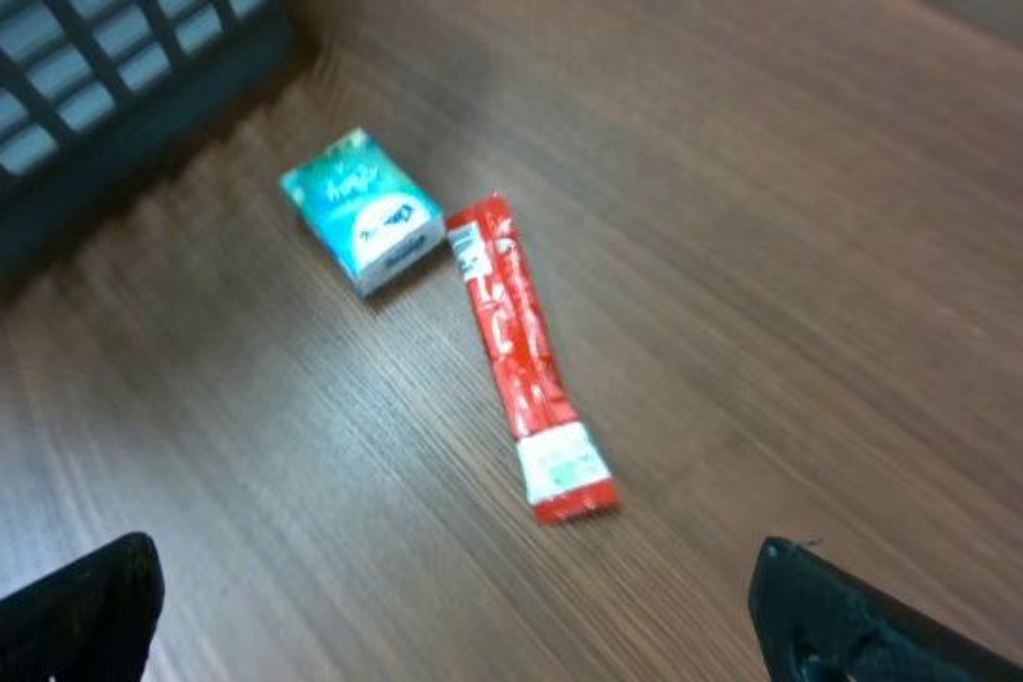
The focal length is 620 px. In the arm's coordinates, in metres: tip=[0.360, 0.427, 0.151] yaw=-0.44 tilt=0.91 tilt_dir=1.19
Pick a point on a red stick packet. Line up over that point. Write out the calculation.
Red stick packet: pixel (569, 484)
Going straight down, the gripper lands at: (486, 620)
Offset right in the image ≈ 0.034 m
Offset up in the image ≈ 0.049 m
Image right, in the arm's axes = (cos(yaw), sin(yaw)) = (cos(-0.44), sin(-0.44)) = (0.905, -0.426)
Image up, in the arm's axes = (-sin(yaw), cos(yaw)) = (0.426, 0.905)
Move = offset right · image right + offset up · image up = 0.034 · (0.905, -0.426) + 0.049 · (0.426, 0.905) = (0.052, 0.030) m
New position = tip + move = (0.360, 0.427) + (0.052, 0.030) = (0.412, 0.457) m
Distance to move = √(0.052² + 0.030²) = 0.060 m
Lined up before the move (within 0.02 m)? 0.060 ≥ 0.02, so no
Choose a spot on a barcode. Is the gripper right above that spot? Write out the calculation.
Barcode: pixel (468, 249)
Going straight down, the gripper lands at: (486, 620)
Offset right in the image ≈ -0.006 m
Offset up in the image ≈ 0.164 m
Image right, in the arm's axes = (cos(yaw), sin(yaw)) = (cos(-0.44), sin(-0.44)) = (0.905, -0.426)
Image up, in the arm's axes = (-sin(yaw), cos(yaw)) = (0.426, 0.905)
Move = offset right · image right + offset up · image up = -0.006 · (0.905, -0.426) + 0.164 · (0.426, 0.905) = (0.064, 0.151) m
New position = tip + move = (0.360, 0.427) + (0.064, 0.151) = (0.424, 0.578) m
Distance to move = √(0.064² + 0.151²) = 0.164 m
Lined up (within 0.02 m)? 0.164 ≥ 0.02, so no
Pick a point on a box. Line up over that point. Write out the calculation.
Box: pixel (372, 215)
Going straight down, the gripper lands at: (486, 620)
Offset right in the image ≈ -0.050 m
Offset up in the image ≈ 0.171 m
Image right, in the arm's axes = (cos(yaw), sin(yaw)) = (cos(-0.44), sin(-0.44)) = (0.905, -0.426)
Image up, in the arm's axes = (-sin(yaw), cos(yaw)) = (0.426, 0.905)
Move = offset right · image right + offset up · image up = -0.050 · (0.905, -0.426) + 0.171 · (0.426, 0.905) = (0.028, 0.176) m
New position = tip + move = (0.360, 0.427) + (0.028, 0.176) = (0.388, 0.603) m
Distance to move = √(0.028² + 0.176²) = 0.178 m
Lined up before the move (within 0.02 m)? 0.178 ≥ 0.02, so no
